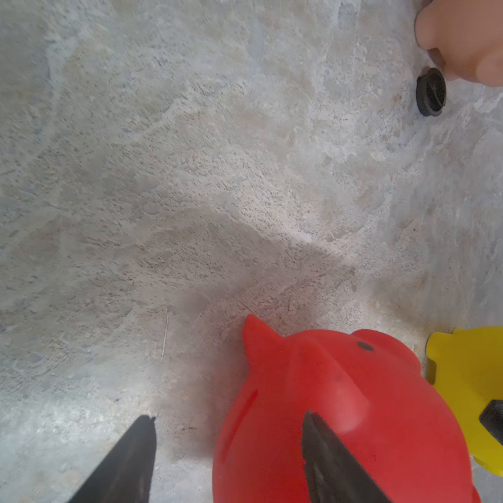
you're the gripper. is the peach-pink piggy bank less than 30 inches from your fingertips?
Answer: yes
